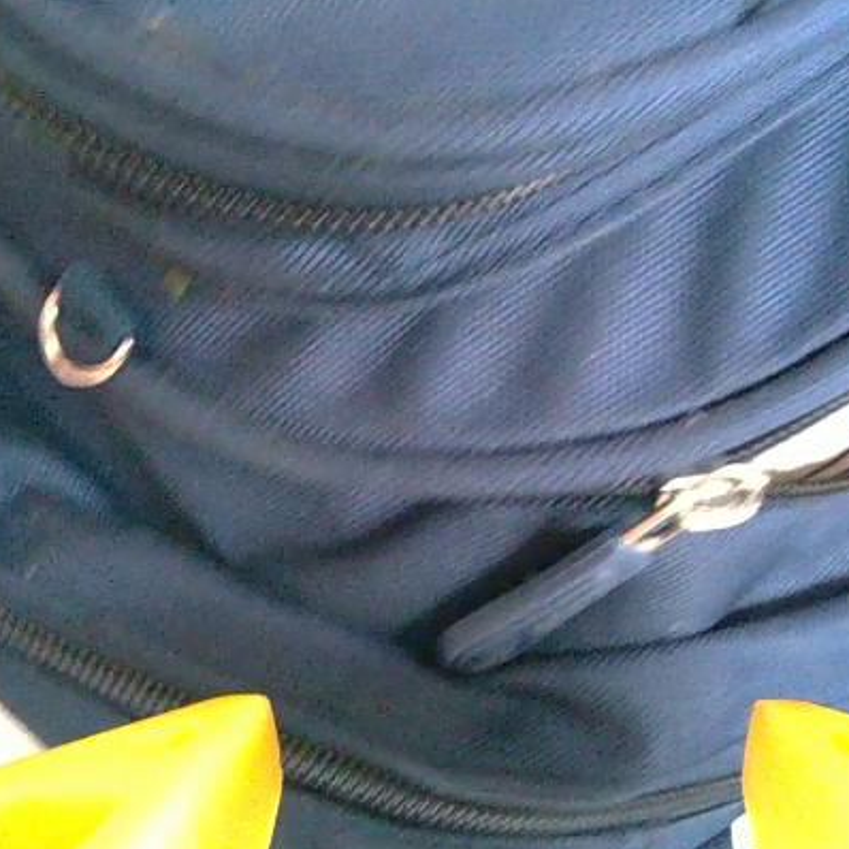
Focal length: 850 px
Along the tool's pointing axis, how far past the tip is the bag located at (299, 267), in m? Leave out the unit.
0.050
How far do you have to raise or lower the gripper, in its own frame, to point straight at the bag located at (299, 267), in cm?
up by 4.0
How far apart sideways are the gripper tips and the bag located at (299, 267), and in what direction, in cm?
left by 3.1
